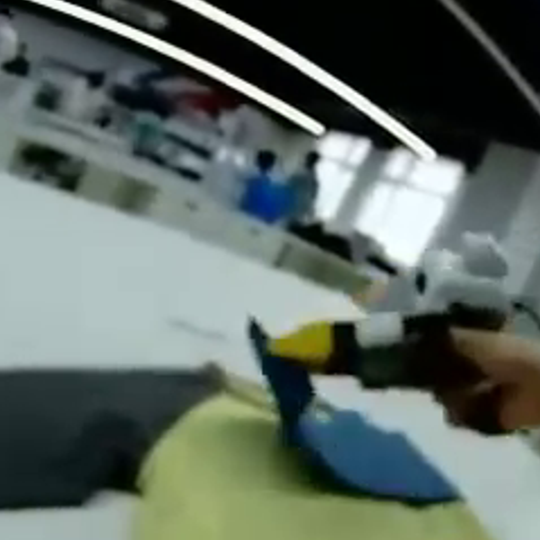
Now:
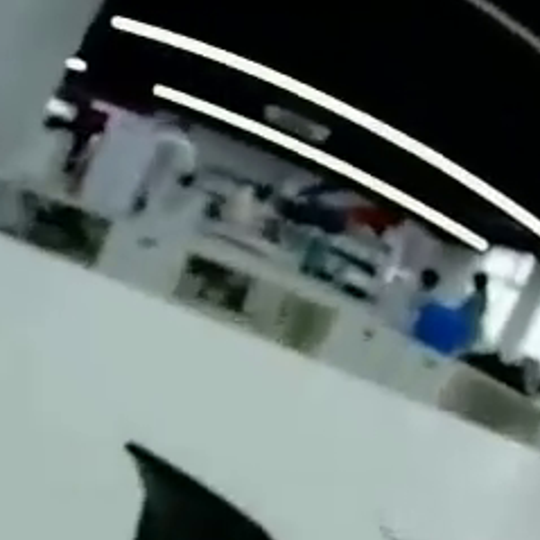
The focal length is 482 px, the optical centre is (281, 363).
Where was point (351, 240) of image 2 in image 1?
[185, 125]
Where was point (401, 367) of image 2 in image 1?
[224, 233]
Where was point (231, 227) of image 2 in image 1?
[65, 115]
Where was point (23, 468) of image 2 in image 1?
out of view
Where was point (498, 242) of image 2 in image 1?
[335, 128]
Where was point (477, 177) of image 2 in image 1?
[315, 63]
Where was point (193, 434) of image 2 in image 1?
[6, 251]
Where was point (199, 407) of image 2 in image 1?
[14, 236]
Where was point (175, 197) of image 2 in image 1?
[6, 86]
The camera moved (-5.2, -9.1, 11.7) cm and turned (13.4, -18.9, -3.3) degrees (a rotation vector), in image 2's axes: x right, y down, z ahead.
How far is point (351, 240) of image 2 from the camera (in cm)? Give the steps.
Match in image 1: (185, 125)
Lens distortion: too large to triangulate
Estimated depth ≈ 595.7 cm
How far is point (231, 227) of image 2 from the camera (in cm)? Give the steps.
Match in image 1: (65, 115)
Lens distortion: too large to triangulate
Estimated depth ≈ 562.0 cm
